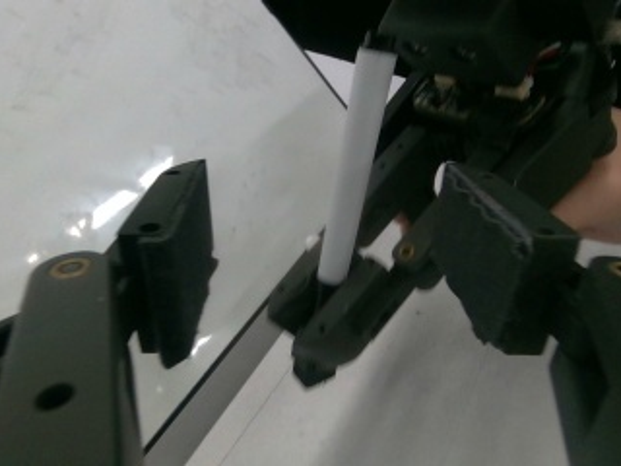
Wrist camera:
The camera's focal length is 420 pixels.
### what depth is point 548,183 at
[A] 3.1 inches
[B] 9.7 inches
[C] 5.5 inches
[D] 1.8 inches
[C] 5.5 inches

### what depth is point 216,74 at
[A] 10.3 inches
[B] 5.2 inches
[A] 10.3 inches

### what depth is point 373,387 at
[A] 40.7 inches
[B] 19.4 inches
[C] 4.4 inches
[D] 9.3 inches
[D] 9.3 inches

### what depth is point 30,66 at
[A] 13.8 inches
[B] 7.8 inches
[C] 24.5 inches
[B] 7.8 inches

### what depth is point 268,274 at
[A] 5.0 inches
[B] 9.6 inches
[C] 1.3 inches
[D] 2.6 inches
[B] 9.6 inches

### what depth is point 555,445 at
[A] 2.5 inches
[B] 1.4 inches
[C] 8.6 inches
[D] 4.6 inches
[C] 8.6 inches

